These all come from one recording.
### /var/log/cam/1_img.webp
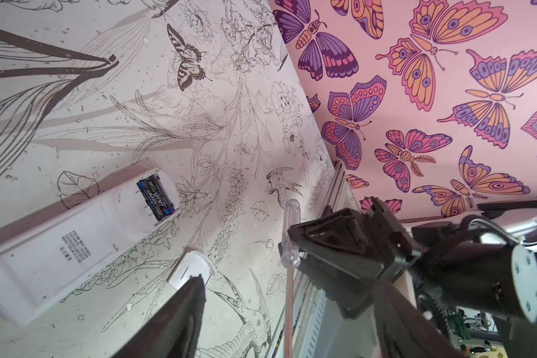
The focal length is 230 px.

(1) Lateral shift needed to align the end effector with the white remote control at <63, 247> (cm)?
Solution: Left: 17.9 cm.
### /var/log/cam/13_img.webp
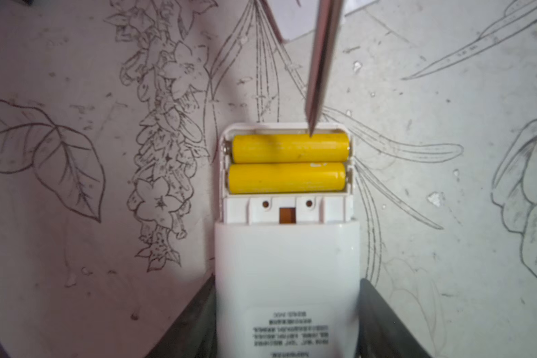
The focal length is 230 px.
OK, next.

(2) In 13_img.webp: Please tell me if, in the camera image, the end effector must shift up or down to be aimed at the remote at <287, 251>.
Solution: Up.
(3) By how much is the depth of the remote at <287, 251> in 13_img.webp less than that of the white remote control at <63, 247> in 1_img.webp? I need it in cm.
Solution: 10.4 cm.
